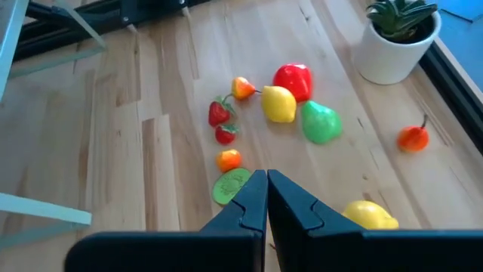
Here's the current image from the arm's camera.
### If the photo is flipped horizontally, on which side of the potted plant would the green pear appear: left or right?
right

### Would pulling the potted plant toward the green pear mean dragging it to the right in the image?
no

### When the small white plant pot near (386,60) is dragged toward the photo's centre, which side of it leads, left or right?
left

### If air were blown at the small white plant pot near (386,60) from the outside inward toward the photo's middle, which way would the small white plant pot near (386,60) be pushed, left or right?
left

